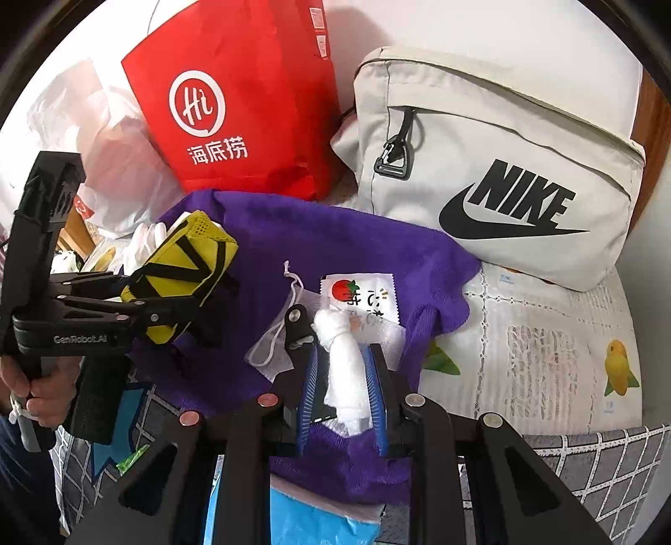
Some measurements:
farther one between the point at column 521, row 447 and the point at column 505, row 240 = point at column 505, row 240
the point at column 229, row 242 depth (from camera) (metres) = 0.188
the point at column 404, row 443 distance from lens (metres) = 0.062
